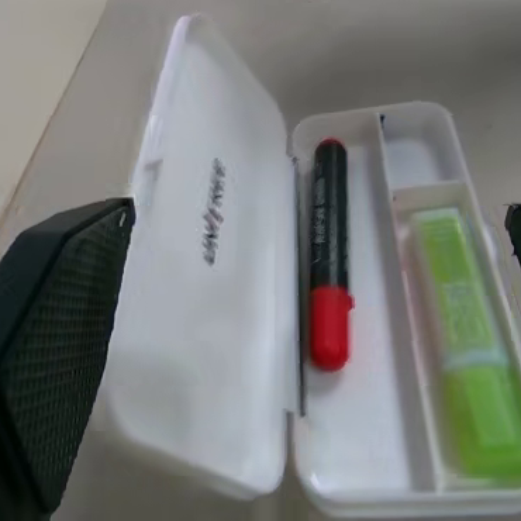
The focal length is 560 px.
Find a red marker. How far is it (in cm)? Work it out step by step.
Pixel: (327, 248)
Opposite edges: (308, 255), (346, 255)
Size in the image = 346 - 308 = 38 px
Real size ~ 1.6 cm
Distance from the camera = focal length * real size / size in the image = 560 * 1.6 / 38 = 23.6 cm
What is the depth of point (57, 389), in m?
0.07
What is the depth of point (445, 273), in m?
0.23
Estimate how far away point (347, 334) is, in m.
0.22
